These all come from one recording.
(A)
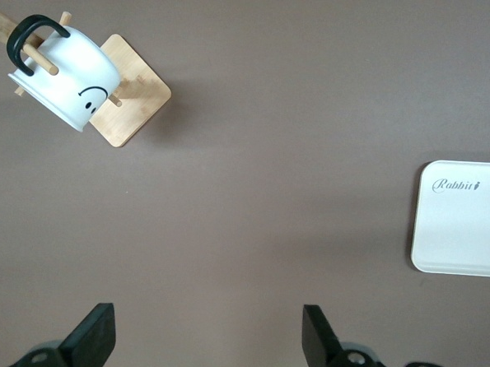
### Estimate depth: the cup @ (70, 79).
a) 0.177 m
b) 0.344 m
b

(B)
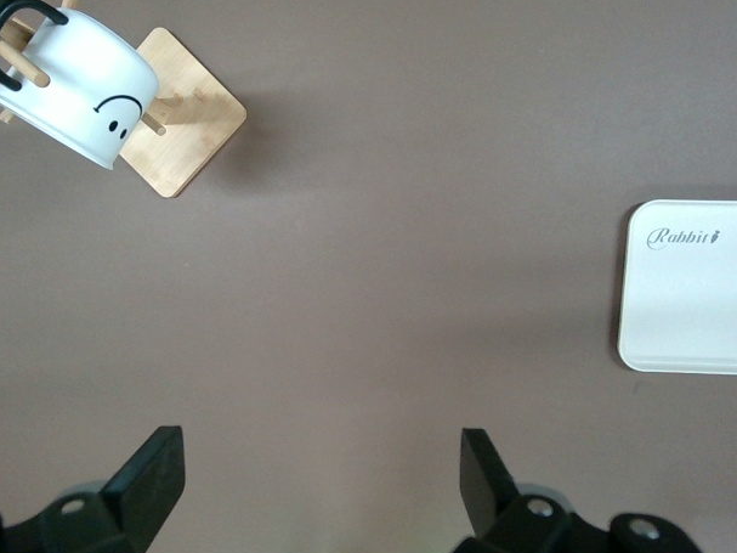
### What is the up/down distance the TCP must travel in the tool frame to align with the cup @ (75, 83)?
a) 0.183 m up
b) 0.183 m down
a

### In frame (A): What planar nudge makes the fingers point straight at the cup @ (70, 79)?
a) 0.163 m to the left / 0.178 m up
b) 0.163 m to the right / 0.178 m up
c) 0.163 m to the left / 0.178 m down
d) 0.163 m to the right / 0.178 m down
a

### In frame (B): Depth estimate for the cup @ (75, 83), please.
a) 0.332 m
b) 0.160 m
a

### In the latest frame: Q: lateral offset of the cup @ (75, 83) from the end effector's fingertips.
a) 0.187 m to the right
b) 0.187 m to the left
b

